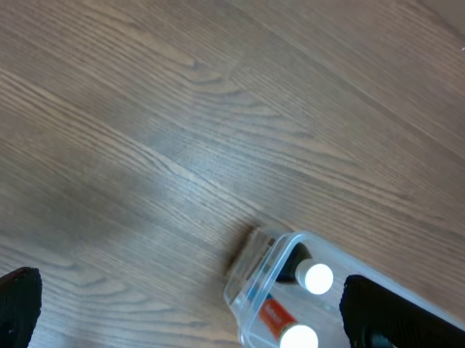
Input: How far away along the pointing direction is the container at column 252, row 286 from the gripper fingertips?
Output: 18.0 centimeters
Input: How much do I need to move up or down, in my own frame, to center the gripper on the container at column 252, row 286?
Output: down: 18.5 centimeters
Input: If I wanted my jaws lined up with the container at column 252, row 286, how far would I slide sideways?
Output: right: 6.7 centimeters
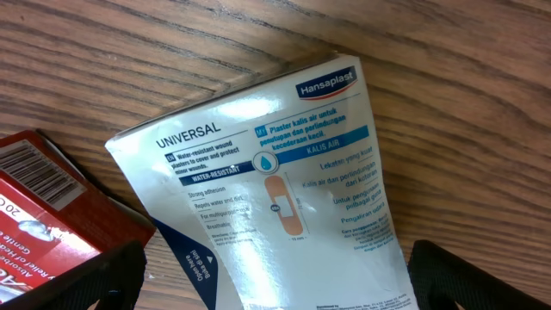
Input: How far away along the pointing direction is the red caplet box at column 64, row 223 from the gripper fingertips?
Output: 1.3 centimeters
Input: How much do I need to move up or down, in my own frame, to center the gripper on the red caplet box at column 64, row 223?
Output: up: 0.3 centimeters
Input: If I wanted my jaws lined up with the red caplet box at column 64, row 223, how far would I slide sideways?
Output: left: 8.0 centimeters
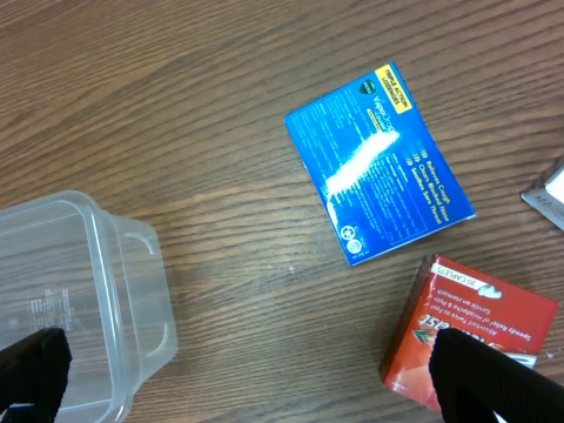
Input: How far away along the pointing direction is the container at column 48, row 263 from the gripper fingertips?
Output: 20.8 centimeters
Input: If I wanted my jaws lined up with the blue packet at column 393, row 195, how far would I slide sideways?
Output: right: 9.3 centimeters
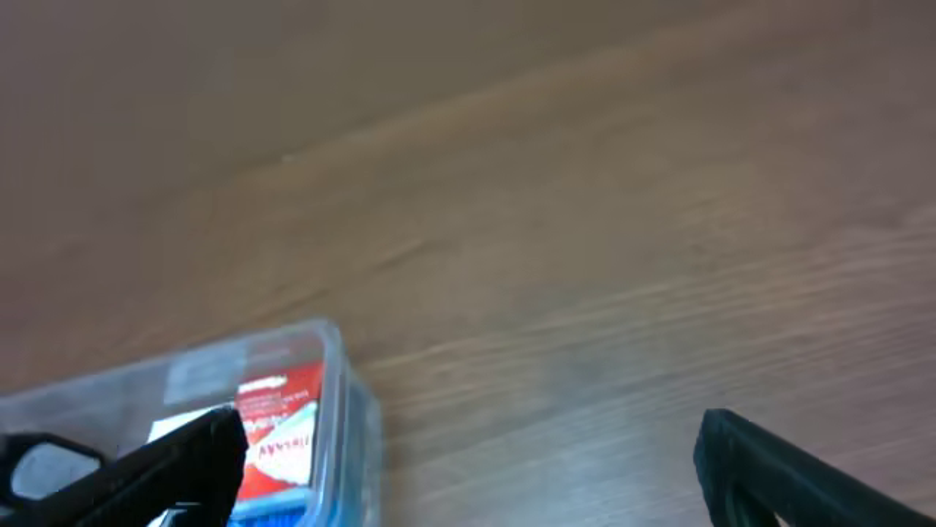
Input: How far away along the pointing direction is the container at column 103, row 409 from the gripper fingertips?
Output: 21.2 centimeters
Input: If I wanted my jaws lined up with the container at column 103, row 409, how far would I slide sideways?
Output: left: 28.3 centimeters
